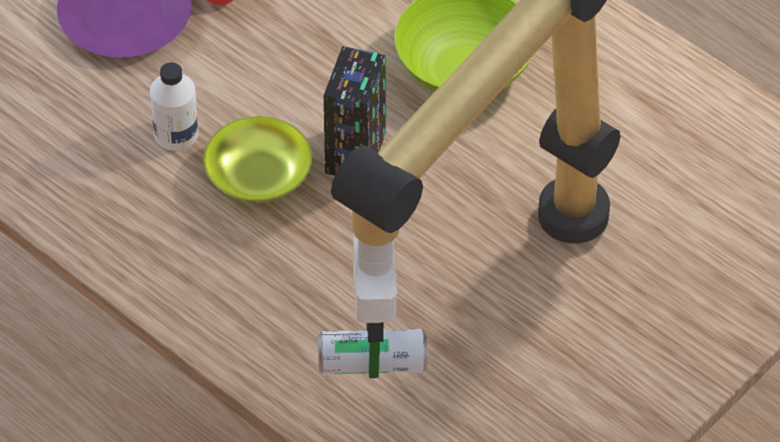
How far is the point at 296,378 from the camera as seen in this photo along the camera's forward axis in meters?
3.871

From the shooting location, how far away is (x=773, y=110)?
415.3 cm

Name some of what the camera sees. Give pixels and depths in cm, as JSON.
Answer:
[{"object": "box", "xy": [354, 105], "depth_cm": 394.8}, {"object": "bottle", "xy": [174, 109], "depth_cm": 403.6}]

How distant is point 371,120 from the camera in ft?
13.090

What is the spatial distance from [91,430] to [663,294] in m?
1.084

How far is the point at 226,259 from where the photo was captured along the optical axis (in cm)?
399.1

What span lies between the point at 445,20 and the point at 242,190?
0.403 meters

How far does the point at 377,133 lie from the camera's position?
159.88 inches

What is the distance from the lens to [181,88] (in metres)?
4.030

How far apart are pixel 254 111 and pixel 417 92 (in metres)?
0.229

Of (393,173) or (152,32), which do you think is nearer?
(393,173)

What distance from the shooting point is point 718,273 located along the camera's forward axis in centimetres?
397.9

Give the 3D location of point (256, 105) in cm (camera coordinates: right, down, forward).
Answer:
(-18.6, -16.1, 415.6)

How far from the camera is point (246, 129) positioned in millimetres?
4100

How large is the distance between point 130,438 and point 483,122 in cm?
85.5

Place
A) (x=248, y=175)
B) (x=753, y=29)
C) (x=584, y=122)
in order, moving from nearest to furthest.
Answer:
(x=584, y=122) → (x=248, y=175) → (x=753, y=29)

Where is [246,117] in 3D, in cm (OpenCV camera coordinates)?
(-19.6, -14.2, 409.5)

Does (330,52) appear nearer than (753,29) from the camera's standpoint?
Yes
